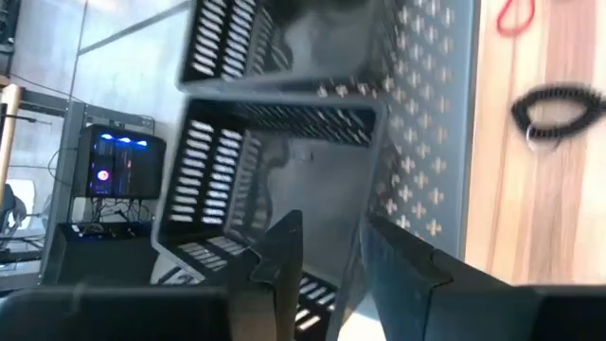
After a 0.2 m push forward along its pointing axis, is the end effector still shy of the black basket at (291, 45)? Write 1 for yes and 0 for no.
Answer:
0
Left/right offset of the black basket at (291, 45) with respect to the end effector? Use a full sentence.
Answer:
Taken left-right from the claw, the black basket at (291, 45) is located 0.021 m left.
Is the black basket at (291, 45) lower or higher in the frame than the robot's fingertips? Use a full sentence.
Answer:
In the frame, the black basket at (291, 45) appears higher than the robot's fingertips.
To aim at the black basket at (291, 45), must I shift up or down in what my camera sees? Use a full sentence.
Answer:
To point right at the black basket at (291, 45), the image-frame shift for the gripper is up.
